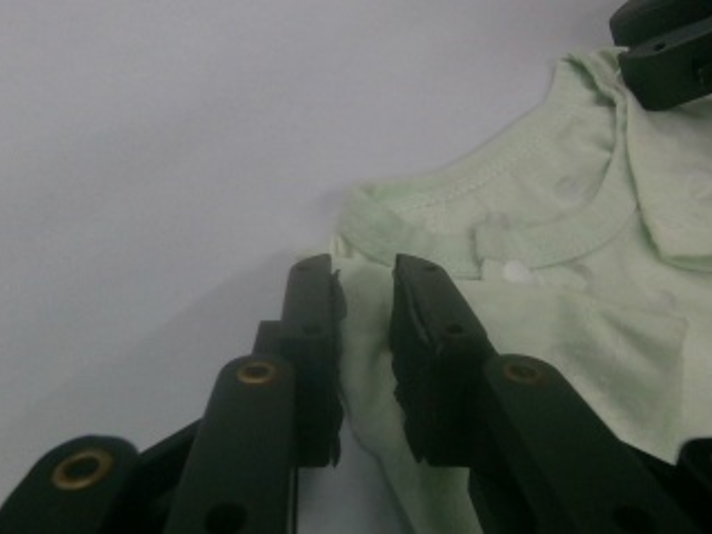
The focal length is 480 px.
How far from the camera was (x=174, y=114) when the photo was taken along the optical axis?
135 mm

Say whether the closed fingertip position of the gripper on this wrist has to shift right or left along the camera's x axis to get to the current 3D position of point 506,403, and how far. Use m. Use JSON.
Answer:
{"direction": "right", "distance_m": 0.019}

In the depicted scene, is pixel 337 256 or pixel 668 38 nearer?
pixel 337 256

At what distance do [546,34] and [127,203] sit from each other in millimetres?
167

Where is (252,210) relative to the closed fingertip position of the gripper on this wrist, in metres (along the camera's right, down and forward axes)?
(-0.027, -0.022, 0.010)

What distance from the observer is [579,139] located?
0.525 ft

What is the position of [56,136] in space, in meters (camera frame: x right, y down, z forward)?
(-0.081, -0.035, 0.123)

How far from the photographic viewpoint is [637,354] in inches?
3.84

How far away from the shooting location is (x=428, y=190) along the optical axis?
138 millimetres

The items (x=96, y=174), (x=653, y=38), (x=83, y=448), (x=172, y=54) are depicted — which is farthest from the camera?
(x=653, y=38)

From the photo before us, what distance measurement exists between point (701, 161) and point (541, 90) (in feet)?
0.176

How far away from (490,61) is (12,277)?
0.164 metres

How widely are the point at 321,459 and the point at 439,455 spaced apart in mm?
18

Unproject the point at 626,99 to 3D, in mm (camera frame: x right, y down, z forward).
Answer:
(90, -56, 168)

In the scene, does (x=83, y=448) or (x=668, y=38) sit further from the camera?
(x=668, y=38)

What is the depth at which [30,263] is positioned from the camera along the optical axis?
4.13 inches

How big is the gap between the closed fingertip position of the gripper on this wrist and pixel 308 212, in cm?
2.9

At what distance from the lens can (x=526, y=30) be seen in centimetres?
19.1

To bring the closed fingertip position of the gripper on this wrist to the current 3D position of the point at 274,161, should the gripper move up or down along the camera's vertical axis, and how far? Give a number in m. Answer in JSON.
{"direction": "up", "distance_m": 0.037}

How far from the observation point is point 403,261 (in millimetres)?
95

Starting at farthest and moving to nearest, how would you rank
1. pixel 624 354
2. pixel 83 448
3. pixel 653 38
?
pixel 653 38, pixel 624 354, pixel 83 448

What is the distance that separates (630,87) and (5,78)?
196mm

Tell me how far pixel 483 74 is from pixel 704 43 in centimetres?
6.3

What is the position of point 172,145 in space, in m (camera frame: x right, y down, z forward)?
(-0.051, -0.034, 0.130)

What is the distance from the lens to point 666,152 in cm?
15.1

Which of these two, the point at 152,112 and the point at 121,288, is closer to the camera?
the point at 121,288

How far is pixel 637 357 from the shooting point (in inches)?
3.84
